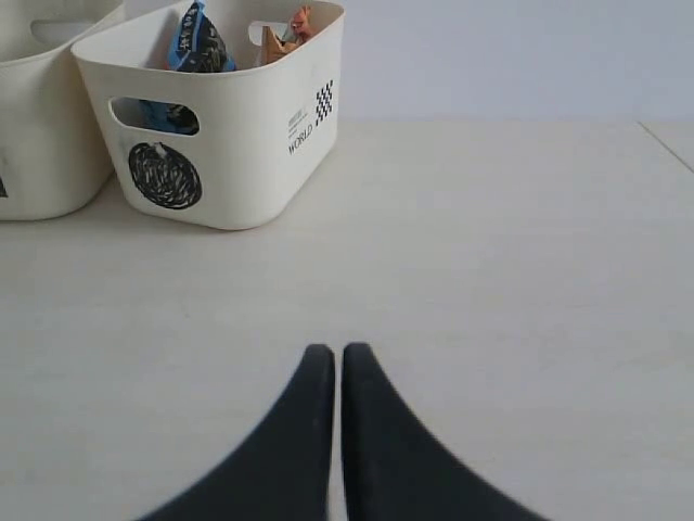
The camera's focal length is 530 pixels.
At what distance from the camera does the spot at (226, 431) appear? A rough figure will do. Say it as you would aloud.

thirty-one centimetres

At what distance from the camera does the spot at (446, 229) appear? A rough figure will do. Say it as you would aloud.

forty-seven centimetres

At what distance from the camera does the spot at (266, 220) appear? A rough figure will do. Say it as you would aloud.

forty-seven centimetres

